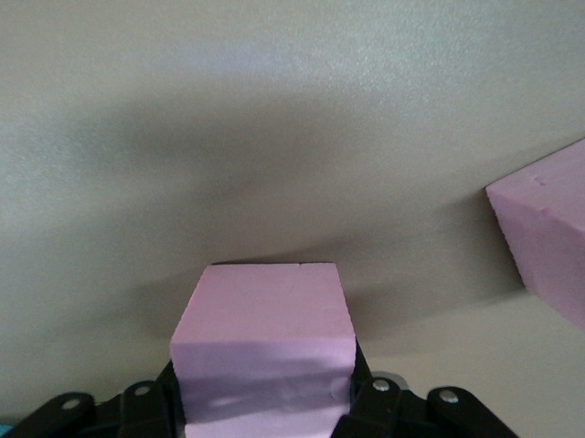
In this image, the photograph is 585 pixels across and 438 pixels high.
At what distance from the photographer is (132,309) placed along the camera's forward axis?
180 mm

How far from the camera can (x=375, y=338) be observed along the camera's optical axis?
184mm

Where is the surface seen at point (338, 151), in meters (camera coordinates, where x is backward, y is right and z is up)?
(-0.154, 0.019, 0.030)

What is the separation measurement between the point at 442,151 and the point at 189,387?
137mm

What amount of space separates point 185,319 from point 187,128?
7.9 cm

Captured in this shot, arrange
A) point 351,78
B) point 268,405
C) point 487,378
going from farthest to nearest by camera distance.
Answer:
1. point 487,378
2. point 351,78
3. point 268,405

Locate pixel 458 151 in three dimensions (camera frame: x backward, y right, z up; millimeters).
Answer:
(-153, 71, 30)

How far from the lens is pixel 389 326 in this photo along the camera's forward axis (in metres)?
0.181

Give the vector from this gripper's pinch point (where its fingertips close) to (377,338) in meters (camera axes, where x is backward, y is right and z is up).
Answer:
(-0.020, 0.054, -0.002)

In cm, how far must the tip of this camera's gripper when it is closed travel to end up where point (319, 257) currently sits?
4.8

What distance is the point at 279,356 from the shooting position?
0.389 ft

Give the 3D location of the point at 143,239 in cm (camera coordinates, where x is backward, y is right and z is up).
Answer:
(-16.8, -7.2, -0.9)

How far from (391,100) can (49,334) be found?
0.677 ft

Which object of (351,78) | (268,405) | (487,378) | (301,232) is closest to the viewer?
(268,405)

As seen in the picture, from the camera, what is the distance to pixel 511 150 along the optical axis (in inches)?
5.99

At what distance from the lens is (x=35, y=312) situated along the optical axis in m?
0.181

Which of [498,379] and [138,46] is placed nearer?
[138,46]

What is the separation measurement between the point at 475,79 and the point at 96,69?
0.511 ft

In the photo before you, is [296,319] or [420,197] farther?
[420,197]

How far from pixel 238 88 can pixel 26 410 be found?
0.217m

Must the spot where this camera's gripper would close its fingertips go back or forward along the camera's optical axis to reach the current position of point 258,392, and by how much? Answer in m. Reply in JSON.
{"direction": "back", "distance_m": 0.042}

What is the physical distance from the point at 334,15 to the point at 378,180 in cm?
6.9

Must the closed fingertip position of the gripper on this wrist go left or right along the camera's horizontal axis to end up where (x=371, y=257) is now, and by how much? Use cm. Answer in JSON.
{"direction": "right", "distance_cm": 4.8}

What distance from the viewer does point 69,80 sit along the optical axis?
0.145m

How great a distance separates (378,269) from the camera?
17.1 centimetres

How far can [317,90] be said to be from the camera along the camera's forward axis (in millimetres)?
146
